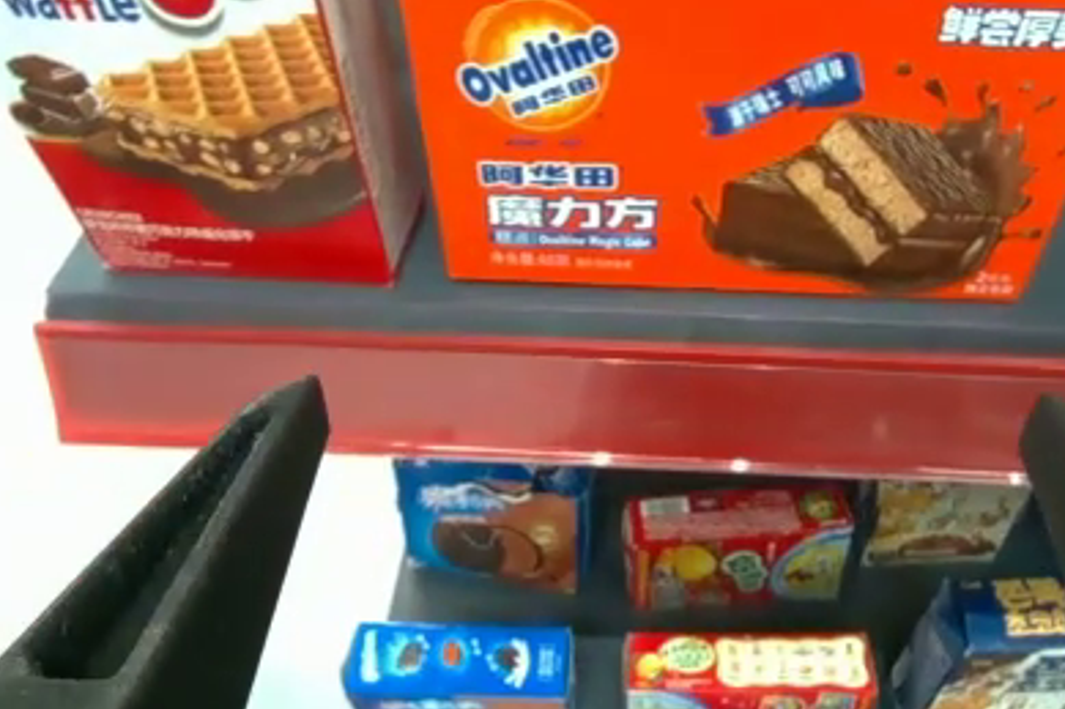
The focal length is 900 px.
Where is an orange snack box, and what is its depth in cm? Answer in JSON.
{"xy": [776, 691], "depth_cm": 50.3}
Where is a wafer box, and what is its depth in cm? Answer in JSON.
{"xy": [193, 75], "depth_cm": 21.4}
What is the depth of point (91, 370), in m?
0.266
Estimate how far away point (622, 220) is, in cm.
24.9
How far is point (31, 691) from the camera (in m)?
0.077
